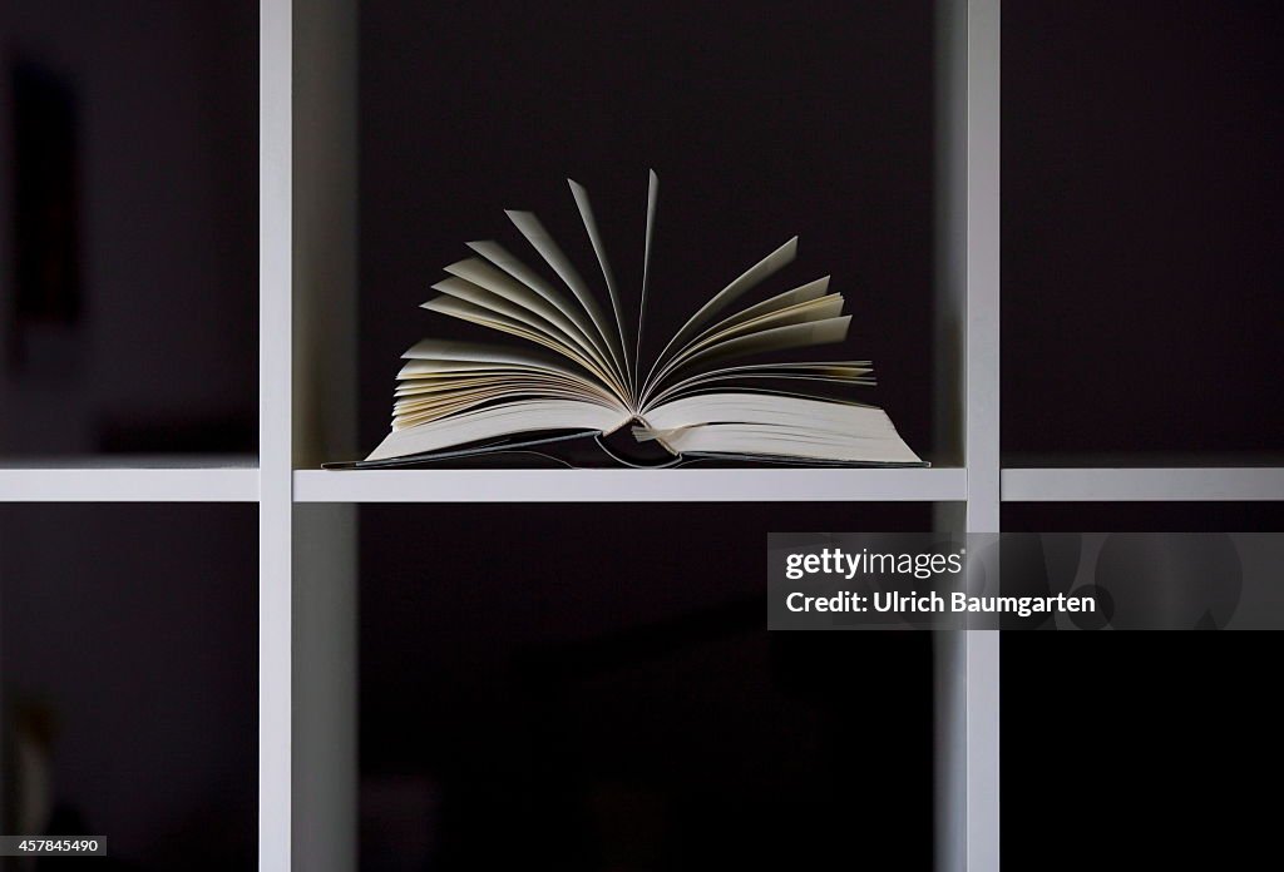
how far away is the open book at pixel (x=627, y=382) from the camera in this shot
Answer: roughly 72.1 cm
What's the camera's distance to the white shelf at pixel (x=628, y=482)?
Answer: roughly 70.2 cm
